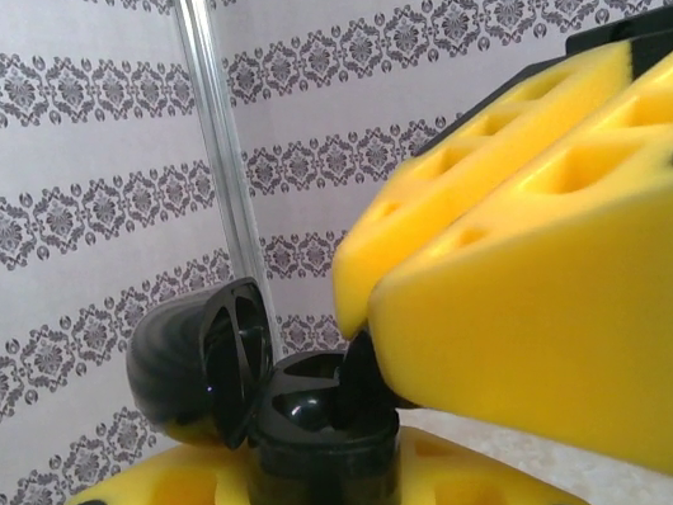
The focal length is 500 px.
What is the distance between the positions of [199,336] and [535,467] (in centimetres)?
55.4

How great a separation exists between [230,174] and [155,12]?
0.778 ft

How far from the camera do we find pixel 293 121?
70.8 cm

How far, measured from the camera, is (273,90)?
707 mm

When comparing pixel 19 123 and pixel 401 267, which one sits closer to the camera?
pixel 401 267

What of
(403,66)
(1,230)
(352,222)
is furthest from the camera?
(352,222)

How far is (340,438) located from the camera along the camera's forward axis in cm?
6.9

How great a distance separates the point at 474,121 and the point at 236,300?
2.14 inches

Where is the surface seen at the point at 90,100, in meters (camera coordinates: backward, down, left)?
(-0.572, -0.175, 0.284)

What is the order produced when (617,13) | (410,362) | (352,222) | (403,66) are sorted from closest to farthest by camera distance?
(410,362) < (617,13) < (403,66) < (352,222)

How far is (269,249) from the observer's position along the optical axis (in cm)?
78.7

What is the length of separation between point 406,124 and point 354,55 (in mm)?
112

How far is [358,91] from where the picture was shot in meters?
0.66

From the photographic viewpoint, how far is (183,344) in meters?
0.07

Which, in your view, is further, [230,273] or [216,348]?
[230,273]

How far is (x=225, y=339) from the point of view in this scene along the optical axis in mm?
76

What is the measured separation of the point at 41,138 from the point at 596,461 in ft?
2.21

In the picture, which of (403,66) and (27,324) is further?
(403,66)

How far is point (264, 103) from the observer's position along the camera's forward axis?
717mm

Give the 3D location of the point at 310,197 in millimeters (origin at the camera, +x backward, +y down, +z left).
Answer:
(-731, -80, 38)

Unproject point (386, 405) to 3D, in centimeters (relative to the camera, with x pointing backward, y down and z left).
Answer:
(-7.5, 2.3, -0.8)

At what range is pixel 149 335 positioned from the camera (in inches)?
2.87

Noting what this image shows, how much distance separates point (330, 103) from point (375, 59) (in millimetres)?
82
